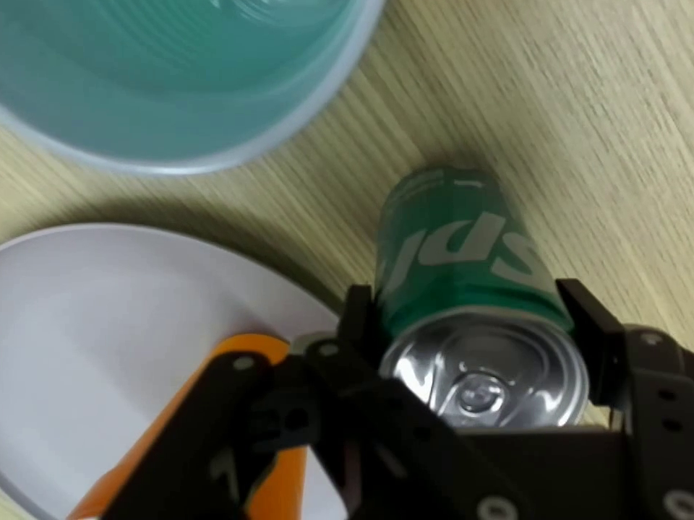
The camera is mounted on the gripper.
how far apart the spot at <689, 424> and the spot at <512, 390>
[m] ~0.050 m.
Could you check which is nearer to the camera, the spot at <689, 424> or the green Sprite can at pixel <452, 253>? The spot at <689, 424>.
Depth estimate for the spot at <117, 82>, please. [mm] ~119 mm.
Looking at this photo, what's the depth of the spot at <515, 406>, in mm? ~133 mm.
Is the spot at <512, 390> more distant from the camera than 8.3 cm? Yes.
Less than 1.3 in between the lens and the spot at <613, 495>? No.
